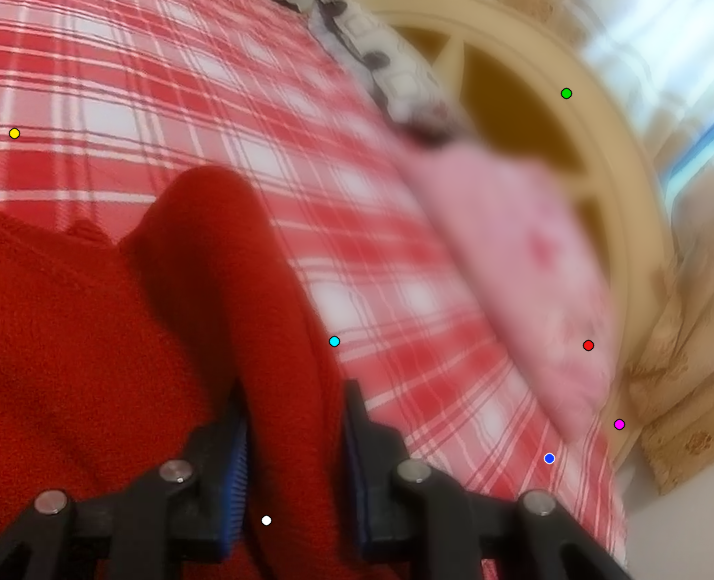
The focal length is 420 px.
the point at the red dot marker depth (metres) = 0.637
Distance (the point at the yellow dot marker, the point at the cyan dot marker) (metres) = 0.267
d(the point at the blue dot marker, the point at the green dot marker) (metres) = 0.950
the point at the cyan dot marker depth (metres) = 0.310
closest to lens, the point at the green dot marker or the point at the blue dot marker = point at the blue dot marker
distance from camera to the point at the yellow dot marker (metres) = 0.176
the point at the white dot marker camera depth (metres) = 0.089
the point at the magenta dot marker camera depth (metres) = 0.875
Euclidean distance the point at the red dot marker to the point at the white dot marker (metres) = 0.694
